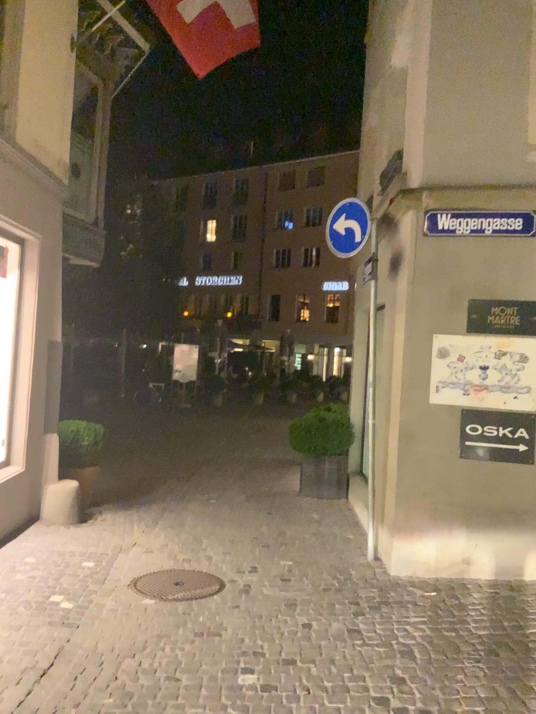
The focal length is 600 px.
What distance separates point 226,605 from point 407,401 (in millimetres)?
2113

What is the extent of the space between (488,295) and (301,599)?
8.89ft

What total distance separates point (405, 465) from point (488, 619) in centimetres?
132

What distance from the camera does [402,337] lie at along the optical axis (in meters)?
4.95

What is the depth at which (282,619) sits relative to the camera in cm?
387

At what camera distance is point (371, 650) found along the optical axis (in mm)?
3463

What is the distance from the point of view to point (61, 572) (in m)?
4.63

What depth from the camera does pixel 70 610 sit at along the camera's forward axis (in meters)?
3.91

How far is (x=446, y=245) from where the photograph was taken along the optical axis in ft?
16.1

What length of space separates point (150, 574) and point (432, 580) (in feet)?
7.14

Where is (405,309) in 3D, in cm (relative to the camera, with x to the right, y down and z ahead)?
(114, -33, 496)

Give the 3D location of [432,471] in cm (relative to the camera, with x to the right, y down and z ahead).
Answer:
(135, 100, 490)

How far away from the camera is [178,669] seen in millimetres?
3209

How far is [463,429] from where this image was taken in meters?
4.83

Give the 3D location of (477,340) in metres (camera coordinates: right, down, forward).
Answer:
(1.68, -0.07, 4.78)

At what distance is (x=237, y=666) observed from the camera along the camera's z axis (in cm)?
325
